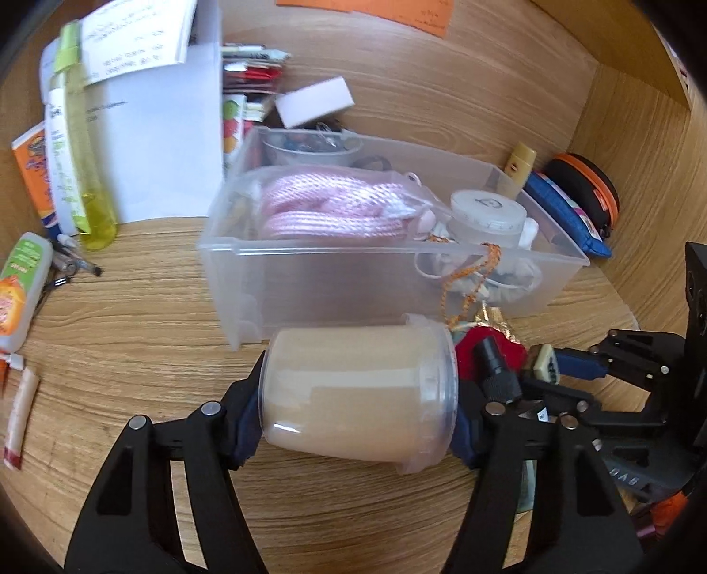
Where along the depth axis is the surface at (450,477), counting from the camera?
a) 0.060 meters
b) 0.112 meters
b
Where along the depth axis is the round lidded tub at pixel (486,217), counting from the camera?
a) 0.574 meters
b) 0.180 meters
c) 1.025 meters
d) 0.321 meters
b
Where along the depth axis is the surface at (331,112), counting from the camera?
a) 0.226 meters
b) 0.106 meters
a
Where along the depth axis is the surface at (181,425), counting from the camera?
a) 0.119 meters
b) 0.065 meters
b
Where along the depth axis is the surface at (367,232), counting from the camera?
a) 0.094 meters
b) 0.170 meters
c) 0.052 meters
a
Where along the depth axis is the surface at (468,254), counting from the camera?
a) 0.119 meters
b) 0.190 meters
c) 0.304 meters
a
